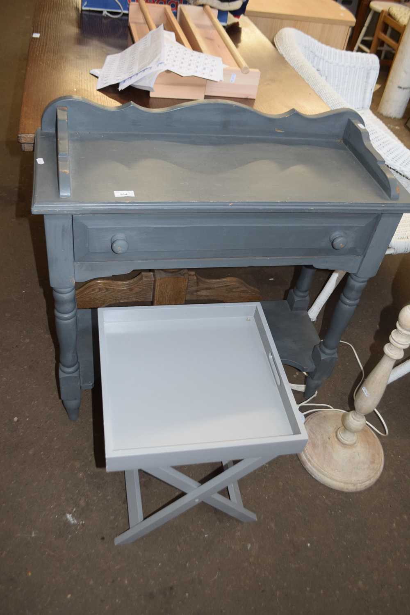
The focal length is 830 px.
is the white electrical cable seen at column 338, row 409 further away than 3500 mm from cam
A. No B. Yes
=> A
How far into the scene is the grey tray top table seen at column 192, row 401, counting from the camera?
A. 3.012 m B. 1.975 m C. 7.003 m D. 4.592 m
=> B
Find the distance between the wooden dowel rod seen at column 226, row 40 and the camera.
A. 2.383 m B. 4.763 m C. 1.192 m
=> A
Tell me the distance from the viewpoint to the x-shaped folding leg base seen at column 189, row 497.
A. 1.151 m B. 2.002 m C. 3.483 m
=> B
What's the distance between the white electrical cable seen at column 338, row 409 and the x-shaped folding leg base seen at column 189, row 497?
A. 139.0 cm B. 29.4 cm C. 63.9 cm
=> C
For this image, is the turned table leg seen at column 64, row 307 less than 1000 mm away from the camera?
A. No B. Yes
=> A
